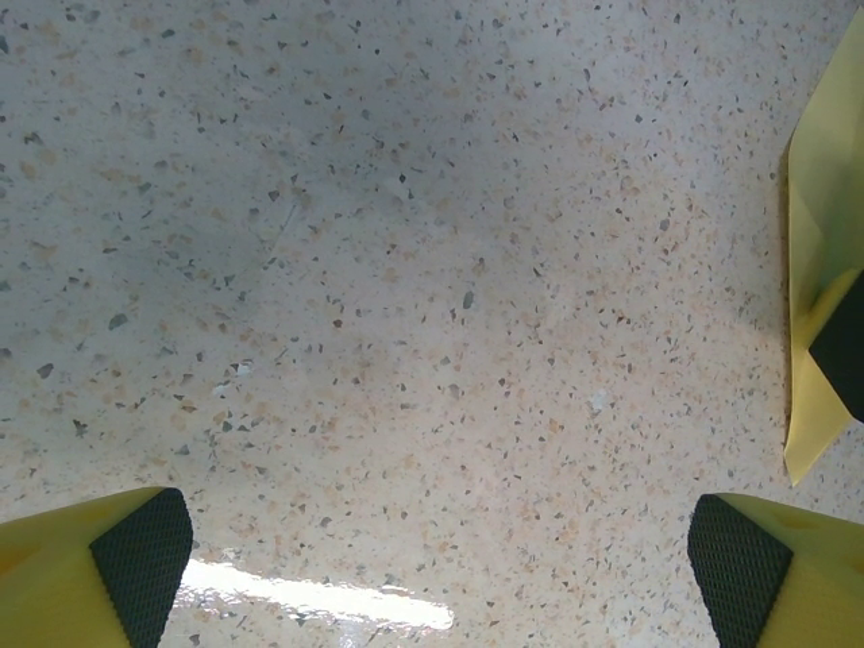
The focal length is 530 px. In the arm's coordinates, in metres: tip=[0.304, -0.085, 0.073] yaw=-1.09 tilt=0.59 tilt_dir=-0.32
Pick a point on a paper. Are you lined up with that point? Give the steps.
Paper: pixel (826, 151)
Going straight down, the gripper lands at: (344, 427)
Error right in the picture ≈ 0.212 m
Error up in the picture ≈ 0.098 m
Picture right, in the arm's axes = (cos(yaw), sin(yaw)) = (cos(-1.09), sin(-1.09)) = (0.462, -0.887)
Picture up, in the arm's axes = (-sin(yaw), cos(yaw)) = (0.887, 0.462)
Move = error right × picture right + error up × picture up = 0.212 × (0.462, -0.887) + 0.098 × (0.887, 0.462) = (0.185, -0.143) m
Target = tip + move = (0.304, -0.085) + (0.185, -0.143) = (0.489, -0.228) m
Length of the move = √(0.185² + (-0.143)²) = 0.234 m
Lined up (within 0.02 m)? 0.234 ≥ 0.02, so no
